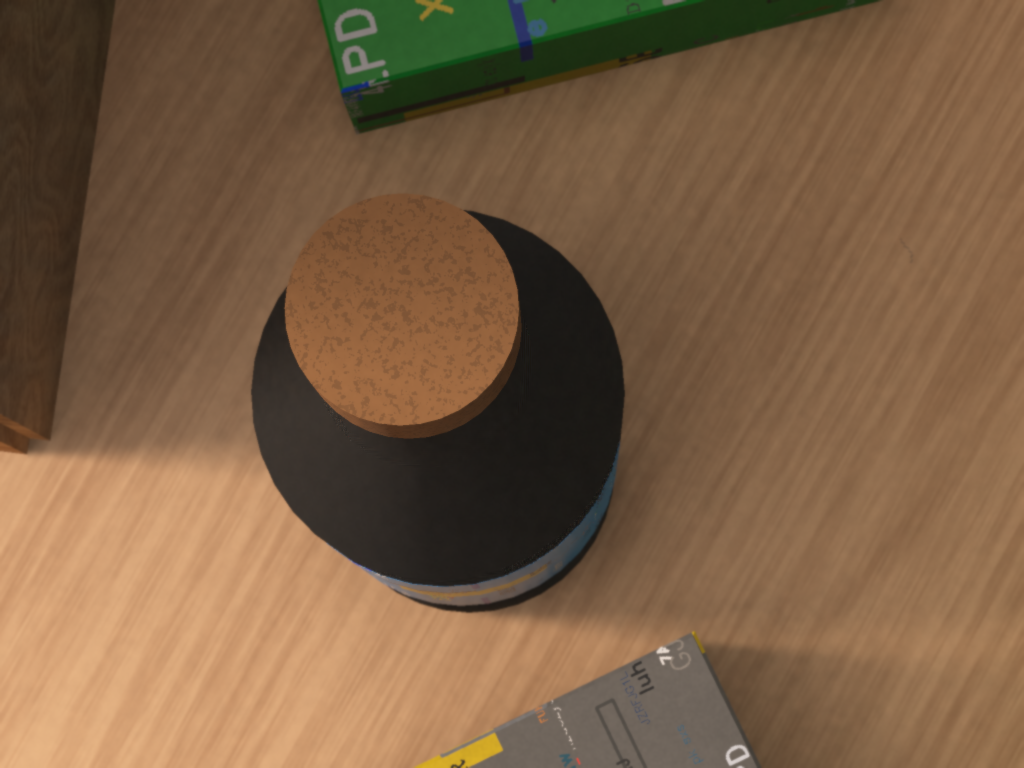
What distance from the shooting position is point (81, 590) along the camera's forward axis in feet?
1.947

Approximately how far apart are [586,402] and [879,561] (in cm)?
16.7

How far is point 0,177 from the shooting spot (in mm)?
521

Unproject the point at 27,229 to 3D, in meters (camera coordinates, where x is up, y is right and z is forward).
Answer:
(0.030, -0.093, 0.549)

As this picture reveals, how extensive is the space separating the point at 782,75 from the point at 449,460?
217 mm

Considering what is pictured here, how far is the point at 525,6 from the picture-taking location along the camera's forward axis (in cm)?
56.3

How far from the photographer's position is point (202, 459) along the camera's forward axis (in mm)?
596

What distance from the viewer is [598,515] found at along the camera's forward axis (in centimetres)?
52.3

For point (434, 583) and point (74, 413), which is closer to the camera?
point (434, 583)

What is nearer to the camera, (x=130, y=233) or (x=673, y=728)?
(x=673, y=728)

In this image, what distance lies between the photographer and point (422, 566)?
450mm

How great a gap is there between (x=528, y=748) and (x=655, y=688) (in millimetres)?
25

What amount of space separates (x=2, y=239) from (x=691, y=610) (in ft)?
0.533

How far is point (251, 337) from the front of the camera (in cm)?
59.9

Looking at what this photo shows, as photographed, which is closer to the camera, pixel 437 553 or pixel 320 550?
pixel 437 553

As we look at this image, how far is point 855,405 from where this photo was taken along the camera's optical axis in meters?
0.594

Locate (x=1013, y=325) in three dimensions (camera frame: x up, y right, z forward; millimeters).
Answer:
(12, 105, 595)
